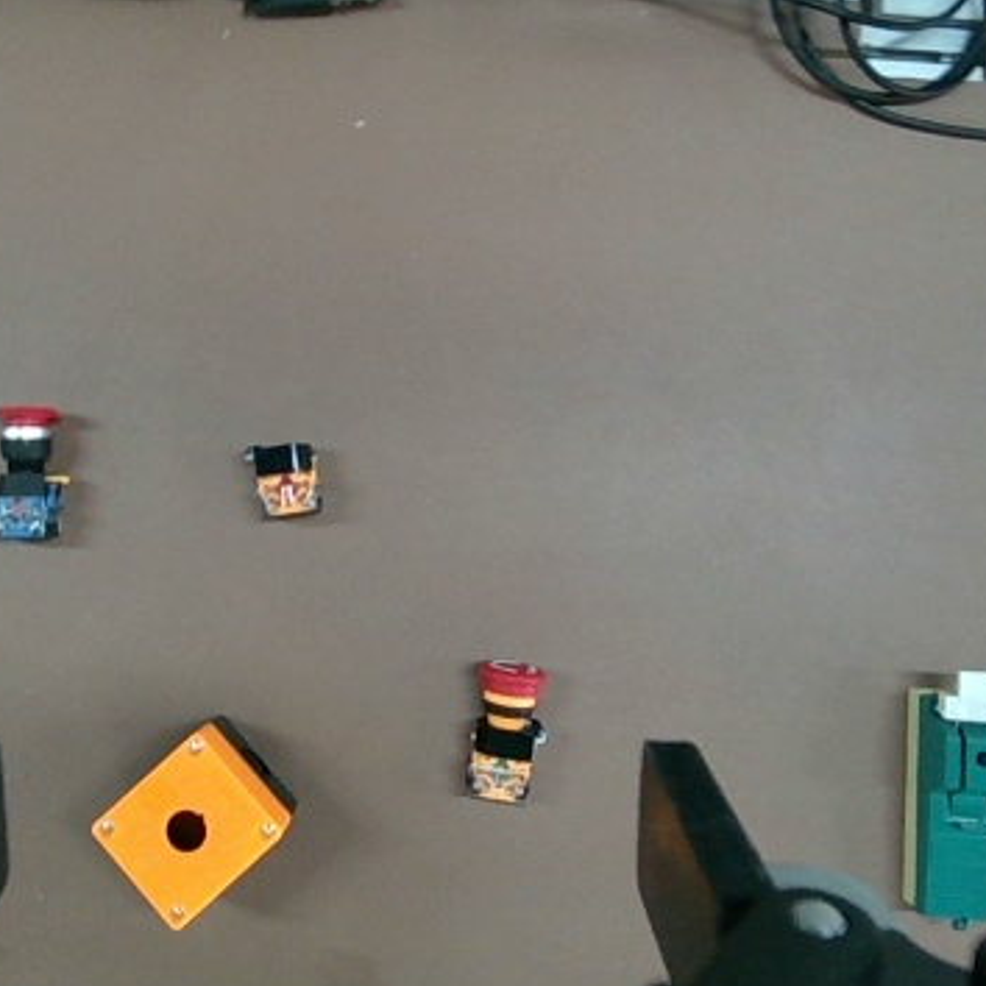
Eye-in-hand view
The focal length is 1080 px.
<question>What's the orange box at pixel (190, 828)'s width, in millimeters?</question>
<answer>89 mm</answer>
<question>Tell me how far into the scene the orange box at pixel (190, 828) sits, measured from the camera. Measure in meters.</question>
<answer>0.577 m</answer>
